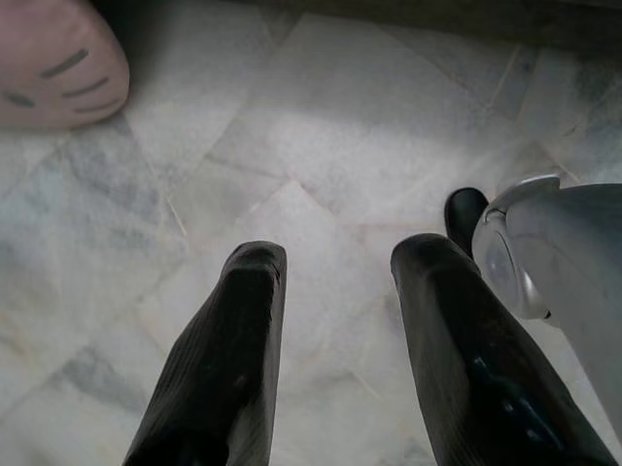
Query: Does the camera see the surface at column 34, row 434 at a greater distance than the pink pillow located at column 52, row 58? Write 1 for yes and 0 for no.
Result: 1
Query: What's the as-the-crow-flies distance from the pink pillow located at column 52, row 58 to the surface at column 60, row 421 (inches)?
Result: About 26.4 inches.
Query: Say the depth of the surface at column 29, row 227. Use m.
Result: Roughly 0.723 metres from the viewpoint.
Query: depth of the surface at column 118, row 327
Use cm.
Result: 71.5 centimetres.
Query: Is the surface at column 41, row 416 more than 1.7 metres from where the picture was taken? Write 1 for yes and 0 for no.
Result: 0
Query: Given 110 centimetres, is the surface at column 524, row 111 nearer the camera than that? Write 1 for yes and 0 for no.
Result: 1
